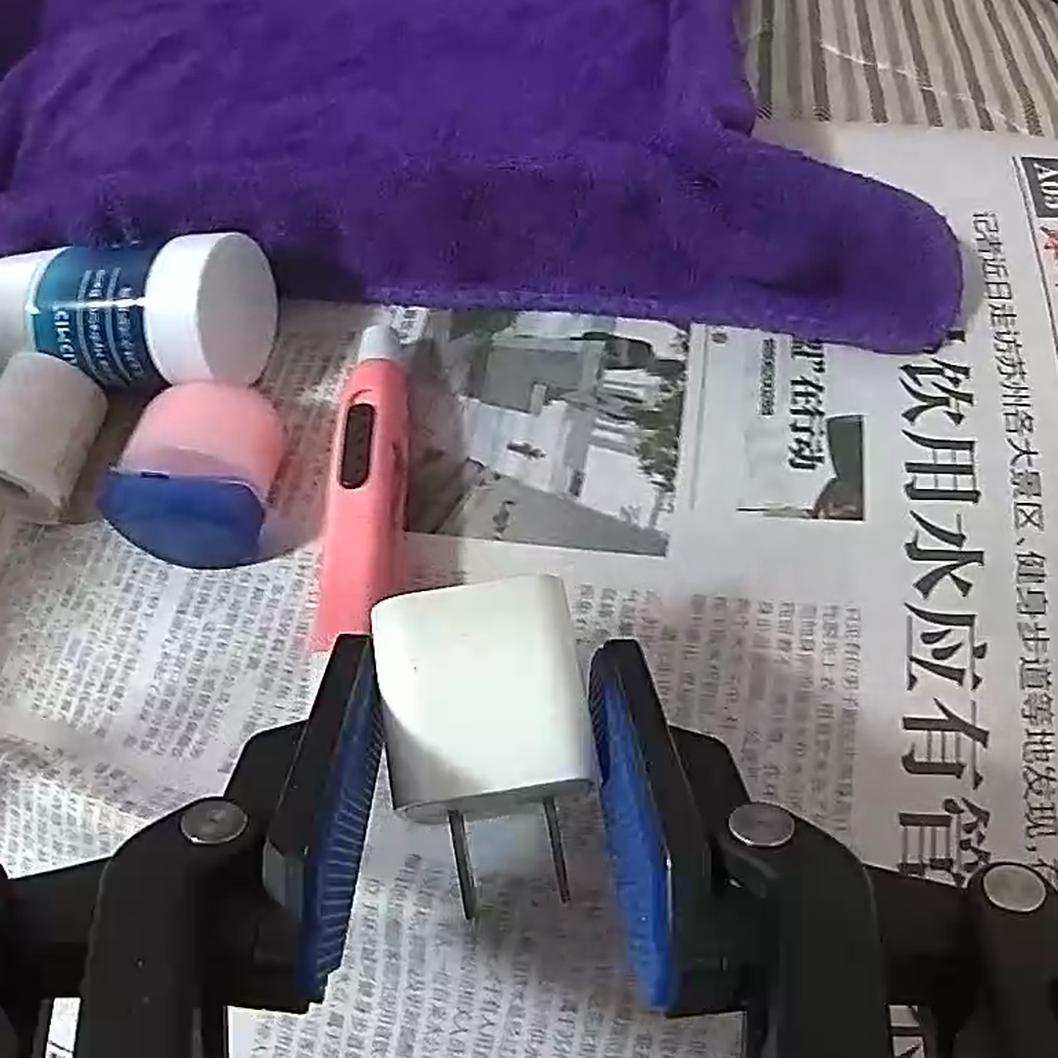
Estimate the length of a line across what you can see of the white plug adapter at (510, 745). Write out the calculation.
True span ≈ 2.6 cm
Edges: (389, 764), (591, 733)
Span in the image = √((591 − 389)² + (764 − 733)²) = 204 px
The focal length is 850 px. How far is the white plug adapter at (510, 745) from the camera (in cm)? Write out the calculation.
Depth = focal length × true span ÷ span in the image = 850 × 2.6 ÷ 204 = 10.8 cm
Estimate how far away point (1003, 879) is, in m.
0.062
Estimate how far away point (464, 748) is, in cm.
10.0
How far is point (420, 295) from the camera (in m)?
0.190
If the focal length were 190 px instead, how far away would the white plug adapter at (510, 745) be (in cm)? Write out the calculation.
Depth = focal length × true span ÷ span in the image = 190 × 2.6 ÷ 204 = 2.4 cm
